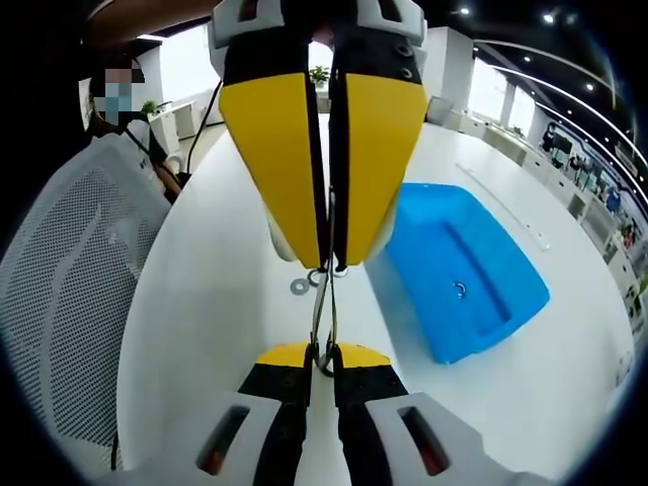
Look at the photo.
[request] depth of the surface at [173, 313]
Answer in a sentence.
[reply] Seen from the camera, the surface at [173, 313] lies at a depth of 0.14 m.
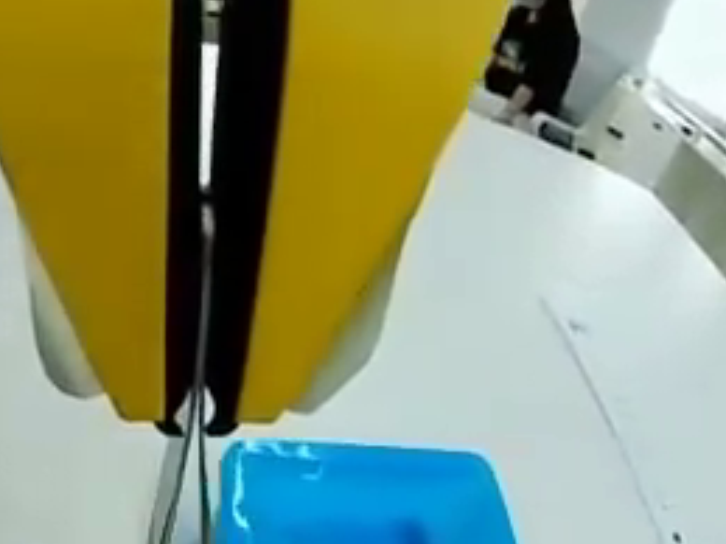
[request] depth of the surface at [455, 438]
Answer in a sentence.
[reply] Seen from the camera, the surface at [455, 438] lies at a depth of 0.33 m.
